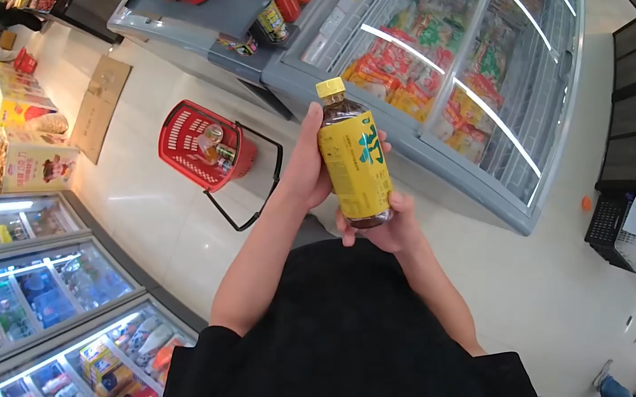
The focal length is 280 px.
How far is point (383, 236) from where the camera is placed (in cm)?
38.4

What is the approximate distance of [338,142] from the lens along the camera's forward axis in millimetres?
279

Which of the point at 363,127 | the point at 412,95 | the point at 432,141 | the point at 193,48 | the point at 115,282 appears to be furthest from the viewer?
the point at 115,282

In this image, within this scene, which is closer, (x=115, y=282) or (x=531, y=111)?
(x=531, y=111)

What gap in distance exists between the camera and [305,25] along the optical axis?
566 millimetres

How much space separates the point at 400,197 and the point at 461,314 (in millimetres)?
228

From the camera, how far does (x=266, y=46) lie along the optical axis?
22.91 inches

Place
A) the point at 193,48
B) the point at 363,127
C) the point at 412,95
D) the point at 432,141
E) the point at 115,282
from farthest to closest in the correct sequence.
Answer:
1. the point at 115,282
2. the point at 412,95
3. the point at 193,48
4. the point at 432,141
5. the point at 363,127

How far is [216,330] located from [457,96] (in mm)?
1153

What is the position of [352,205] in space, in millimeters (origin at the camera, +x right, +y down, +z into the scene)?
(39, 7, 307)

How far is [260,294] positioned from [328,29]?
23.93 inches

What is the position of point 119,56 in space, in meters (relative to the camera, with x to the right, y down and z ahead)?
(-1.655, -1.154, 1.628)

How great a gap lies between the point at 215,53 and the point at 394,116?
47.8 centimetres

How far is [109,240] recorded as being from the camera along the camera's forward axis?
5.387ft

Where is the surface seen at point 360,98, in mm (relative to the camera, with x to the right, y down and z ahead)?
(96, -227, 593)

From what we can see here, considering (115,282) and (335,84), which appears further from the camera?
(115,282)

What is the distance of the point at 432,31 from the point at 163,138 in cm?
140.9

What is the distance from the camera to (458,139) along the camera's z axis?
0.951m

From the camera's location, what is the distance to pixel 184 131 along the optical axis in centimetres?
131.8

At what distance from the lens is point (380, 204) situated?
302 mm

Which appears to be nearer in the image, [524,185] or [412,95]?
[524,185]

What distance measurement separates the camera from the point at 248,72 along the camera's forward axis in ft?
1.981

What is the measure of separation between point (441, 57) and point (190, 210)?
164.1cm
